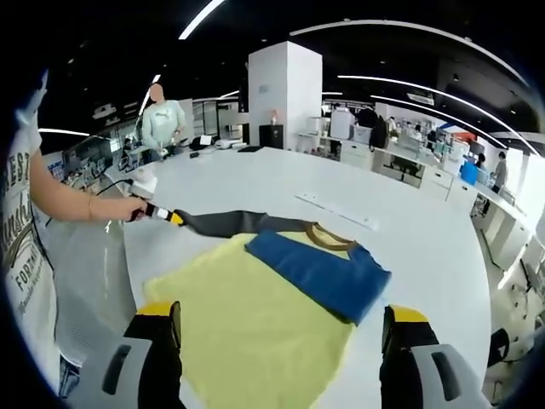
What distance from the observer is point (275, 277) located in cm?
33.3

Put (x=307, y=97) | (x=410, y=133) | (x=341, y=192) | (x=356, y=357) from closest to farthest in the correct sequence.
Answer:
(x=356, y=357) < (x=341, y=192) < (x=307, y=97) < (x=410, y=133)

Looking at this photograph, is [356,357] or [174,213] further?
[174,213]

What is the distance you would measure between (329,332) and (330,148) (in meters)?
3.096

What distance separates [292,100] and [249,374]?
10.346 ft

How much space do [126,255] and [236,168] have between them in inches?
28.82

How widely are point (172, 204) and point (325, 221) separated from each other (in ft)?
1.823

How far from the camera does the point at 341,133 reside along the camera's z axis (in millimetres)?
2212

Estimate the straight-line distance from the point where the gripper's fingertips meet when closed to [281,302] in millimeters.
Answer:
179

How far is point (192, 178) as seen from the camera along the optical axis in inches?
32.97

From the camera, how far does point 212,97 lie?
4941 millimetres

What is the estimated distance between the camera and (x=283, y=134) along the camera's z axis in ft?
8.901

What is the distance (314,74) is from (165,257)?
3.640 metres

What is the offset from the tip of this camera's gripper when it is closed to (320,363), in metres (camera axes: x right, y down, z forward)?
(0.047, 0.145, 0.064)

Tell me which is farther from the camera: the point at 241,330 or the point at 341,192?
the point at 341,192

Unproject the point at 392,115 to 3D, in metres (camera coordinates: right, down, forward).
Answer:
(4.167, -3.897, 4.784)

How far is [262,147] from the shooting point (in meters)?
1.441

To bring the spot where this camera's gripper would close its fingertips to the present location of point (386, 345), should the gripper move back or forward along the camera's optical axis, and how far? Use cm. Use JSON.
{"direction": "back", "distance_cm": 6.2}

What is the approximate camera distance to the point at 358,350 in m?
0.202

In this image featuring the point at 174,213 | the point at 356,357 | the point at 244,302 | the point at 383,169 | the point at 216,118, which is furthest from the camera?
the point at 216,118

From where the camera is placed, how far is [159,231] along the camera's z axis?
1.499ft

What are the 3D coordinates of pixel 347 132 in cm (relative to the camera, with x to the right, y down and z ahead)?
(93.9, -123.7, 215.8)

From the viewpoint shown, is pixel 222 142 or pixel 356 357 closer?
pixel 356 357

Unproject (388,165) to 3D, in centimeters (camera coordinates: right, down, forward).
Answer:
(204.5, -104.6, 281.0)

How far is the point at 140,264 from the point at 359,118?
10.721ft

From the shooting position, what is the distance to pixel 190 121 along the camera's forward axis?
4887 millimetres

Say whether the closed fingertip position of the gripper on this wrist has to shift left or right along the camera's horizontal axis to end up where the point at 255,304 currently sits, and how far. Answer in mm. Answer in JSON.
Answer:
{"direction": "left", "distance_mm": 51}
